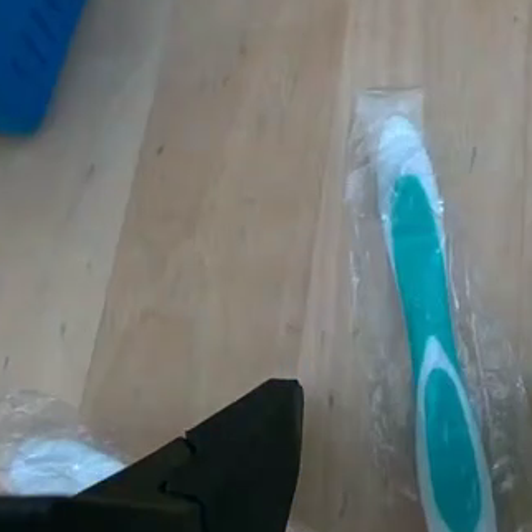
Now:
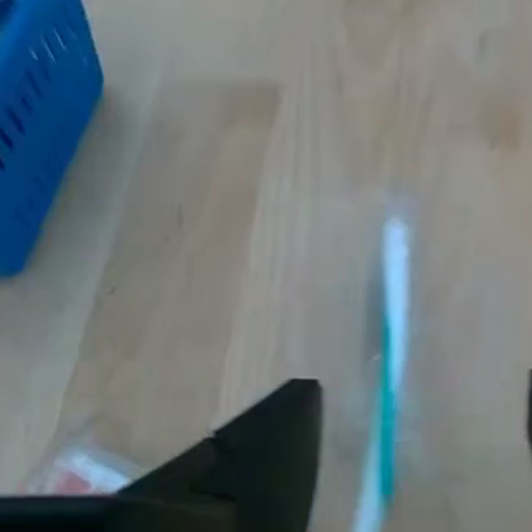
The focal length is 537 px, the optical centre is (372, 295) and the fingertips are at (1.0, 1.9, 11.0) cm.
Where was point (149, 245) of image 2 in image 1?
[205, 81]
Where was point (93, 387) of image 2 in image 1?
[144, 274]
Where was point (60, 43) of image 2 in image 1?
out of view
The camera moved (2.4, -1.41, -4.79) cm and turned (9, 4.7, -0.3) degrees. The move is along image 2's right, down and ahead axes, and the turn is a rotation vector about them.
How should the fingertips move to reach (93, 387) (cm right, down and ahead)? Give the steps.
Same point in image 1: (144, 274)
Lens distortion: small
Without the rotation = (144, 274) rotated by (-9, -4.7, 0.3) degrees = (88, 358)
Parallax in y = 358 - 387 = -29 px
Pixels from centre = 358 - 295 = 63 px
Depth = (focal length * move down - pixels from centre * move ahead) / parallax = (537 * (-1.41) - 63 * (-4.79)) / (-29) = (-757.17 - (-301.77)) / (-29) = -455.4 / (-29) = 15.7 cm
Right of the camera = (x - centre x) * depth / focal length = (93 - 372) * 15.7 / 537 = -8.2 cm
Down from the camera = (y - centre y) * depth / focal length = (387 - 295) * 15.7 / 537 = 2.7 cm
Offset = (right, down, depth) - fingertips = (-8.2, 2.7, 15.7) - (1.0, 1.9, 11.0) = (-9.2, 0.8, 4.7) cm
Between the fingers? no
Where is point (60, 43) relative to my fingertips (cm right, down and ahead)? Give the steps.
Same point in image 1: out of view, so can't triangulate
Estimated depth: about 17.4 cm
Right of the camera: about -10.3 cm
Down from the camera: about -8.3 cm
Offset = (right, down, depth) - fingertips = (-10.3, -8.3, 17.4) - (1.0, 1.9, 11.0) = (-11.3, -10.2, 6.4) cm
Between the fingers? no
